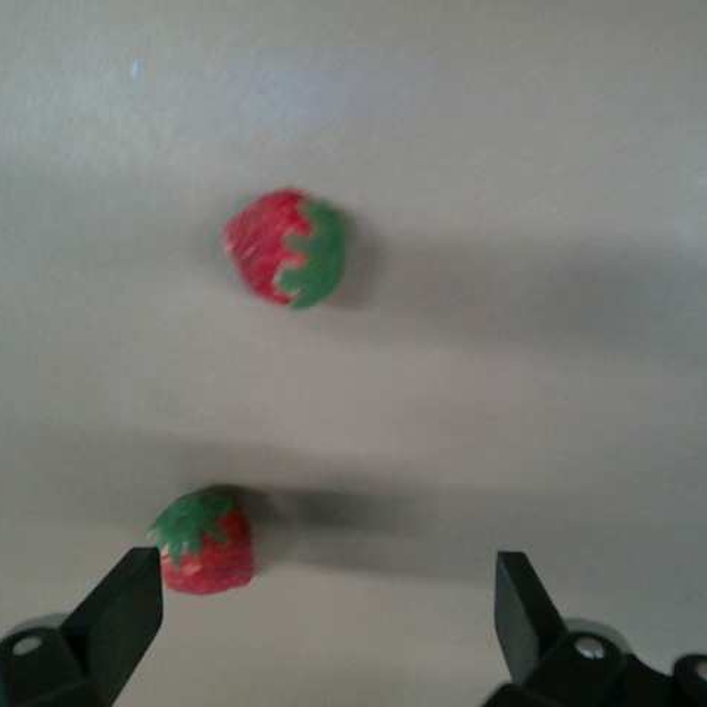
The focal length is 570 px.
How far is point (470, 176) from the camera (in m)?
0.166
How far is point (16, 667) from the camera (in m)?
0.099
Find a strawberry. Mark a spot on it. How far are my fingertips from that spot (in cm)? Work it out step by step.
Where the fingertips would meet: at (334, 563), depth ~ 16.4 cm
Strawberry: at (199, 533), depth ~ 17.5 cm
Ahead = object depth - fingertip depth = 17.5 - 16.4 = 1.1 cm
Right of the fingertips ~ -4.2 cm
Down from the fingertips ~ -0.5 cm
Total distance = sqrt(ahead**2 + right**2 + down**2) = sqrt(1.1**2 + (-4.2)**2 + (-0.5)**2) = 4.4 cm
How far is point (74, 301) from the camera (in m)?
0.180
